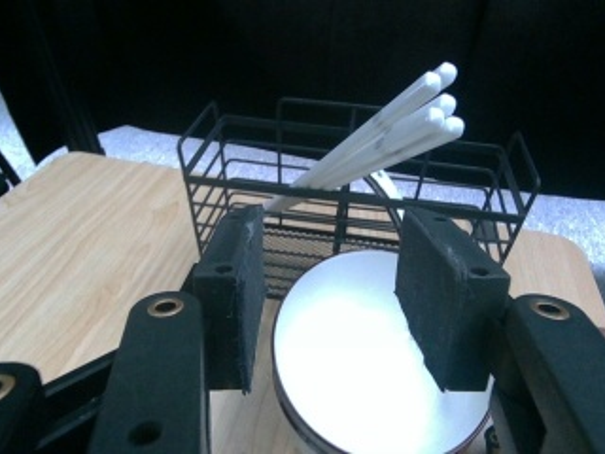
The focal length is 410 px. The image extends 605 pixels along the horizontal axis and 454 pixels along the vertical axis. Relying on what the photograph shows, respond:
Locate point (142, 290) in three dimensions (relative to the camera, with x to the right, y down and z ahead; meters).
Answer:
(-0.136, 0.054, 0.347)

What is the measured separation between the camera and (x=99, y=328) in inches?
12.49

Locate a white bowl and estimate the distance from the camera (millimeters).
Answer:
(367, 377), 202 millimeters

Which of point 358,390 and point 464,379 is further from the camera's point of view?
point 358,390

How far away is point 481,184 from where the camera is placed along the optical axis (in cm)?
129.4

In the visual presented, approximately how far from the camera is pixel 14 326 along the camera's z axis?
1.036 feet

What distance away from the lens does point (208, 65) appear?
126.8cm

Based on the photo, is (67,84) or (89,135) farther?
(89,135)

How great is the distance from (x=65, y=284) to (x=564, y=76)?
46.80 inches

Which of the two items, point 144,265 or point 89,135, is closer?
point 144,265

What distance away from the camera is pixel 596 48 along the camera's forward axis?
3.237 ft

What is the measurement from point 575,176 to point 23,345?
1396 millimetres

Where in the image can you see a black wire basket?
(346,190)

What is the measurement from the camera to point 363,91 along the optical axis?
1.19 meters

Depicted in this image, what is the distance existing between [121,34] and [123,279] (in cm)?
119.6

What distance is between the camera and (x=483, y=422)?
189mm

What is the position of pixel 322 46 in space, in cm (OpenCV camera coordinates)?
(5.5, -50.2, 114.1)

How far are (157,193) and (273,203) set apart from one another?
0.24 meters

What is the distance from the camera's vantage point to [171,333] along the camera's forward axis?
0.211 feet
